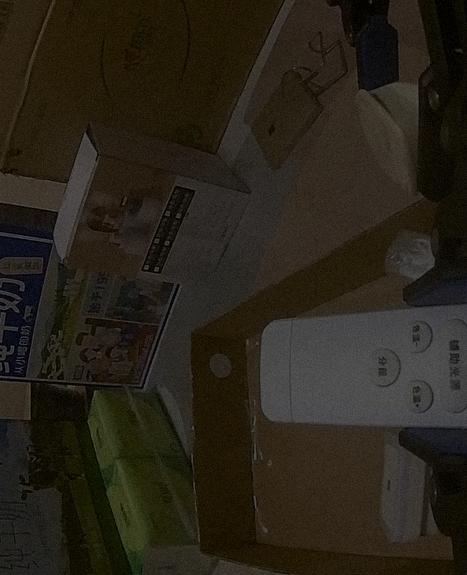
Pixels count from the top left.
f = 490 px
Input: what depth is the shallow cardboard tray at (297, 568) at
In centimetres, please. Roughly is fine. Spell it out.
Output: Thirty-one centimetres.
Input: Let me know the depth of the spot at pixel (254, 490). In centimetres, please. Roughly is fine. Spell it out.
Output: Forty-five centimetres.
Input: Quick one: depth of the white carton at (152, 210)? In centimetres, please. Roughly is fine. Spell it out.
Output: Fifty-two centimetres.
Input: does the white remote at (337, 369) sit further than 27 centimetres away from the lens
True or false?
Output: False.
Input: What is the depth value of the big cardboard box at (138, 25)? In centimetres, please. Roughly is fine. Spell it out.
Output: Fifty-four centimetres.
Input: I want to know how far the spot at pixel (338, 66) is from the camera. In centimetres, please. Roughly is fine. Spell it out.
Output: Forty-six centimetres.
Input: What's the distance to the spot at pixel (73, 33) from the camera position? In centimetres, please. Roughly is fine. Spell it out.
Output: Fifty-one centimetres.
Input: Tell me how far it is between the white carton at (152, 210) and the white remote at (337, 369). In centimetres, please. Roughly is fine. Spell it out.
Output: Forty centimetres.
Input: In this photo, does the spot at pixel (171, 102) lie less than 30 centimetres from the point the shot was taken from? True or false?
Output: False.
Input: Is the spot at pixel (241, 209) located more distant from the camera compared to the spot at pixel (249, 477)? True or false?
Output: True.
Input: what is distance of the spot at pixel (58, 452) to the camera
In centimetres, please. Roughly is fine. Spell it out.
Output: Fifty-nine centimetres.
